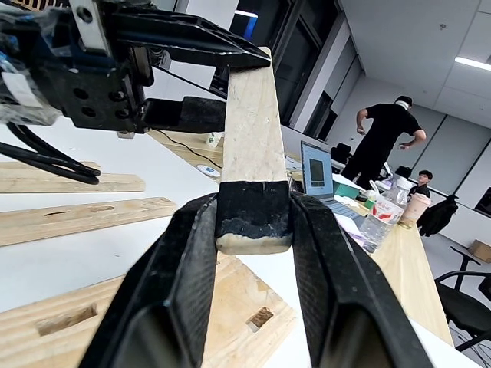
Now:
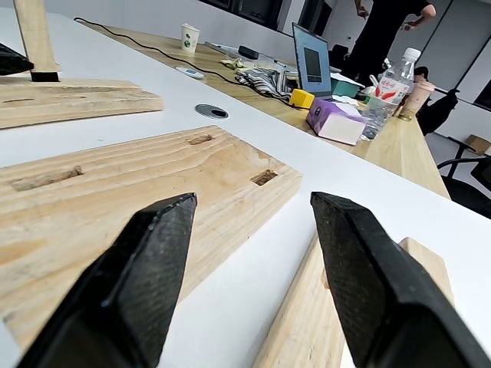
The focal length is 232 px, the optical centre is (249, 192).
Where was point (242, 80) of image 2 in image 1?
hidden
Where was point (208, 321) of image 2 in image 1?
out of view
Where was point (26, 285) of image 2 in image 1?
out of view
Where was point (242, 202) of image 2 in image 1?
[235, 356]
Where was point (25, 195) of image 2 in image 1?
[45, 341]
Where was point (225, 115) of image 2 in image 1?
hidden
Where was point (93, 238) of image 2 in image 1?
out of view
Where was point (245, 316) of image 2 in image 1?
out of view
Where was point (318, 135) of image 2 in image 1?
hidden
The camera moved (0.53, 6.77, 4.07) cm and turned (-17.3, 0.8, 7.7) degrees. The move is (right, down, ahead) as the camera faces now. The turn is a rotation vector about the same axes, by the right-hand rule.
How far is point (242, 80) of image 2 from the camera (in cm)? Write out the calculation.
Match in image 1: hidden, so can't triangulate
Depth ≈ 77.2 cm
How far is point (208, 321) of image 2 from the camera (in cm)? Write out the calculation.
Match in image 1: out of view, so can't triangulate
Depth ≈ 13.7 cm
